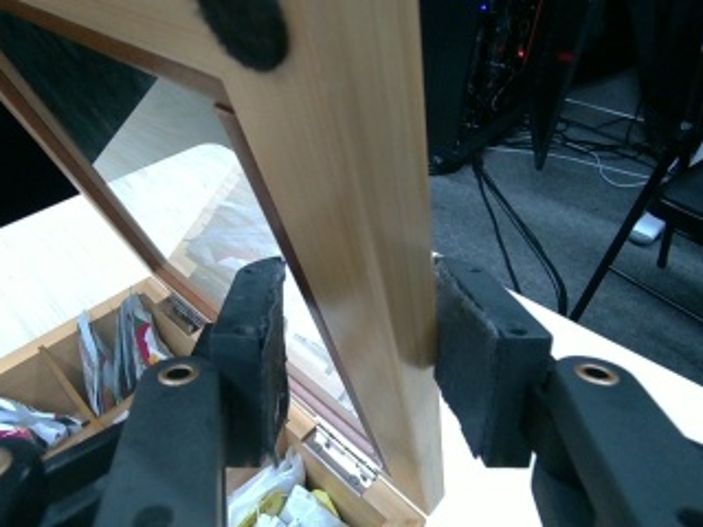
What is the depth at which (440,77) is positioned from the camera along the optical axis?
1.593 m

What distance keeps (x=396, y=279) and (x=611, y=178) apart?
2014 millimetres

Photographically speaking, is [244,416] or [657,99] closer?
[244,416]

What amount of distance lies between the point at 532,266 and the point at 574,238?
0.215m

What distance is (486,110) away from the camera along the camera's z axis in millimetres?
1923

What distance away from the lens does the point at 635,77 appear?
1945 millimetres

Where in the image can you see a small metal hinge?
(339,455)

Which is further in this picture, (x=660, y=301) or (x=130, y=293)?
(x=660, y=301)

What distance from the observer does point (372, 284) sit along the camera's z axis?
7.3 centimetres

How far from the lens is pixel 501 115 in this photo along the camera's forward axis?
1.941 m

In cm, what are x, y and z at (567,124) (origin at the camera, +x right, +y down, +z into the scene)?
(94.7, -61.5, 216.8)

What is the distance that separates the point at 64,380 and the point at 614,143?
2219mm

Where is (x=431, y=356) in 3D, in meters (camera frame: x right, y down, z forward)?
(0.017, 0.019, 0.101)

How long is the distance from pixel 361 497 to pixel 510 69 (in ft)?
6.607

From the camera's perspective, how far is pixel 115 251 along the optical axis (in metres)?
0.452

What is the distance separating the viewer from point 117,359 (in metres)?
0.263

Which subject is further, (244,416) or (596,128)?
(596,128)

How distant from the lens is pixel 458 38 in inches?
58.77
